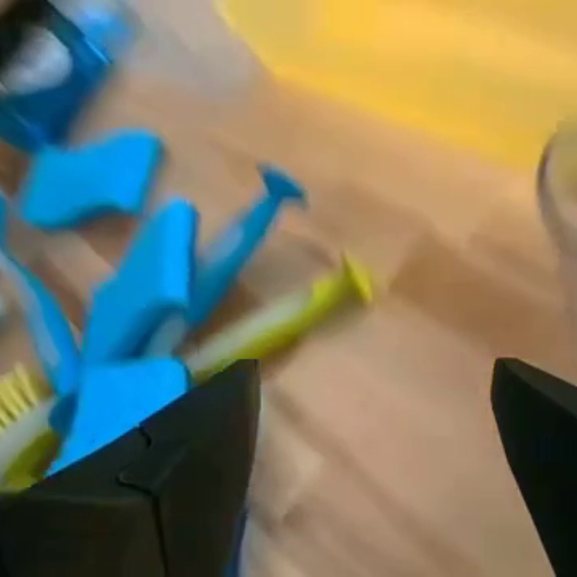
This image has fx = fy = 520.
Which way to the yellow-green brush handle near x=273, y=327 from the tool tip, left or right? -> I'd say left.
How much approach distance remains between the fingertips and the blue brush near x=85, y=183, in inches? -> Around 10.9 inches to go.
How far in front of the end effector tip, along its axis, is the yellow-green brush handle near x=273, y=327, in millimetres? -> I'd say 155 millimetres.
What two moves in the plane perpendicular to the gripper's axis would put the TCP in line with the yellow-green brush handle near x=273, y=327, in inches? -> Move the gripper 1.7 inches to the left and 2.4 inches down.
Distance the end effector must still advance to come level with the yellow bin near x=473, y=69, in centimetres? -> 24.5 centimetres from the fingertips.
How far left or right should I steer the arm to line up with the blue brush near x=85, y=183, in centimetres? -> Maybe 19.0 centimetres to the left.
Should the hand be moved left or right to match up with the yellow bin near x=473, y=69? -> I'd say right.
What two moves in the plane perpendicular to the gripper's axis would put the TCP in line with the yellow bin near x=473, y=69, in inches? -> To center the yellow bin near x=473, y=69 on the tool axis, the gripper moves 2.8 inches to the right and 2.7 inches up.
